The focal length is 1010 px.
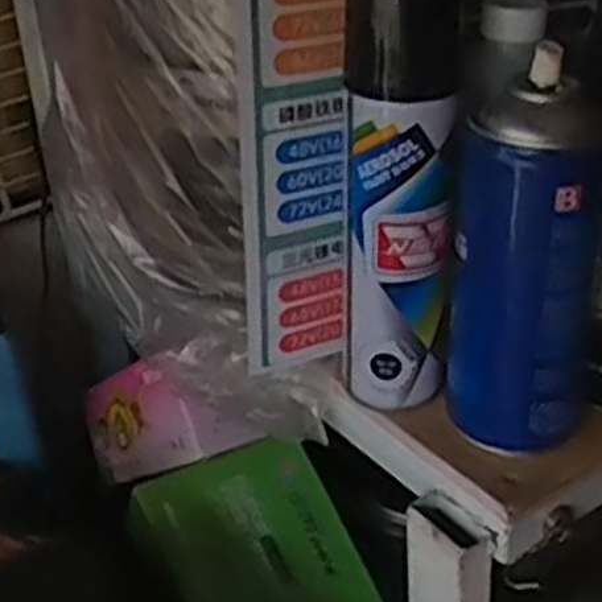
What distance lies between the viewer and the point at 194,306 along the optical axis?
56.7 centimetres

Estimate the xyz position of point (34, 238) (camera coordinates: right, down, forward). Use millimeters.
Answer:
(-212, -50, 820)

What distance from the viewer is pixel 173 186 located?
531mm

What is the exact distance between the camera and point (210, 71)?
0.490 metres

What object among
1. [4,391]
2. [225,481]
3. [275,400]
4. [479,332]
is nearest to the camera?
[479,332]

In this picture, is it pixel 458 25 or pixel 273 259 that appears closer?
pixel 458 25

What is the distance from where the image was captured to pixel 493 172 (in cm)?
42.6

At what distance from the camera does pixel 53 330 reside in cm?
85.3

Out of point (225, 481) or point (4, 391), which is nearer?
point (225, 481)

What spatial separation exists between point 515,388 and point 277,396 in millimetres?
143

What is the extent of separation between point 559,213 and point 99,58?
26.0cm

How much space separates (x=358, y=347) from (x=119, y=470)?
1.118ft

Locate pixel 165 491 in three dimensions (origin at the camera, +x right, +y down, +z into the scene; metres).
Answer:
(-0.087, 0.124, 0.661)

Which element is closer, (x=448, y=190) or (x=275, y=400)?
(x=448, y=190)

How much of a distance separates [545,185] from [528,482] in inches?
5.62

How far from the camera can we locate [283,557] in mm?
657

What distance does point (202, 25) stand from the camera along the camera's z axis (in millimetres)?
481

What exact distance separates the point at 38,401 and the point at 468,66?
55.4 centimetres

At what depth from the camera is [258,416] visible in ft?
1.780

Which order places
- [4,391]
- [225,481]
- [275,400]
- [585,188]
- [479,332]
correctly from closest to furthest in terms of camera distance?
1. [585,188]
2. [479,332]
3. [275,400]
4. [225,481]
5. [4,391]

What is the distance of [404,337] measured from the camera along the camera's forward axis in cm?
49.0

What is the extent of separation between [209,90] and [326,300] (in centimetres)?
12.0

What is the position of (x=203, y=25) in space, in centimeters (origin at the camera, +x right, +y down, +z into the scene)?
(-4.6, -13.0, 48.1)
